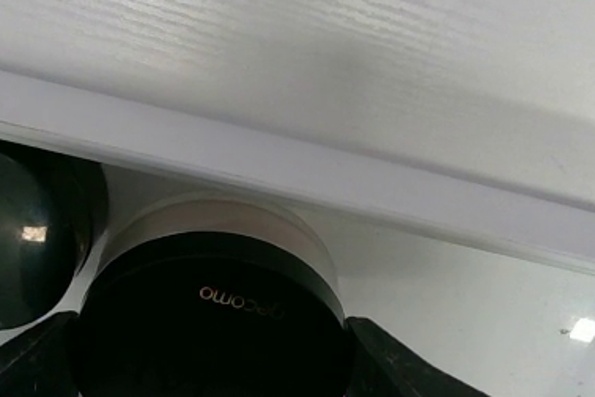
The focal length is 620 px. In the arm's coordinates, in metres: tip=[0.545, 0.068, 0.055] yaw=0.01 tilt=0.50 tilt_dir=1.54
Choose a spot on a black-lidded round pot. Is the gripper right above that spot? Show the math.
Black-lidded round pot: at (213, 350)
Where the gripper would land: (213, 327)
Offset right in the image ≈ 0.000 m
Offset up in the image ≈ 0.002 m
Image right, in the arm's axes = (cos(yaw), sin(yaw)) = (cos(0.01), sin(0.01)) = (1.000, 0.010)
Image up, in the arm's axes = (-sin(yaw), cos(yaw)) = (-0.010, 1.000)
Move = offset right * image right + offset up * image up = 0.000 * (1.000, 0.010) + 0.002 * (-0.010, 1.000) = (0.000, 0.002) m
New position = tip + move = (0.545, 0.068) + (0.000, 0.002) = (0.545, 0.070) m
Length of the move = sqrt(0.000^2 + 0.002^2) = 0.002 m
Lined up (within 0.02 m)? 0.002 < 0.02, so yes
